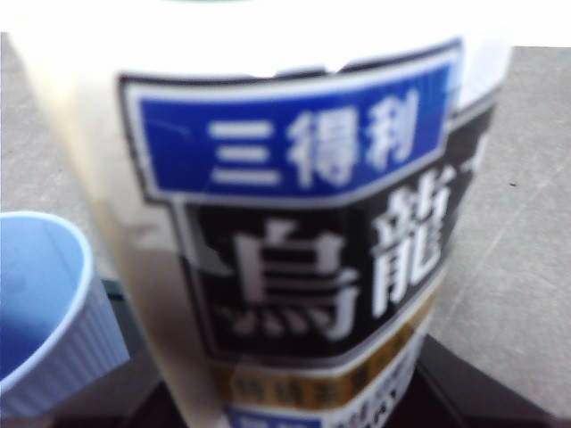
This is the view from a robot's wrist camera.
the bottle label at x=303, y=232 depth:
4.5 cm
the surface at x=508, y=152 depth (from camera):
36.1 cm
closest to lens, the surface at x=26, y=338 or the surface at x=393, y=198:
the surface at x=393, y=198
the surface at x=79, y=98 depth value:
4.4 cm
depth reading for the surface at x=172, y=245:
4.8 cm
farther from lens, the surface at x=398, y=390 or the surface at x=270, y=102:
the surface at x=398, y=390
